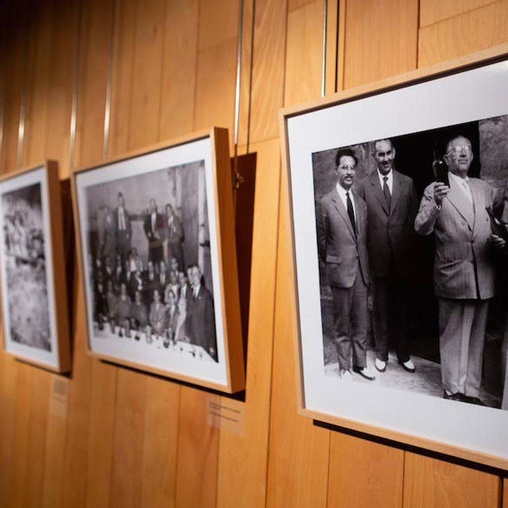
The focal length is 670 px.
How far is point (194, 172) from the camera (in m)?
1.370
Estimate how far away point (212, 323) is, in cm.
134.6
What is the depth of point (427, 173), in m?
0.997
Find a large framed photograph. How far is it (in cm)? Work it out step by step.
Position in the image: (162, 260)
Edges: (151, 150), (177, 378)
Span in pixels = √((177 − 151)² + (378 − 150)²) = 229 px
Physical span ≈ 50.0 cm
Distance = focal length × physical span ÷ span in pixels = 670 × 50.0 ÷ 229 = 146.3 cm
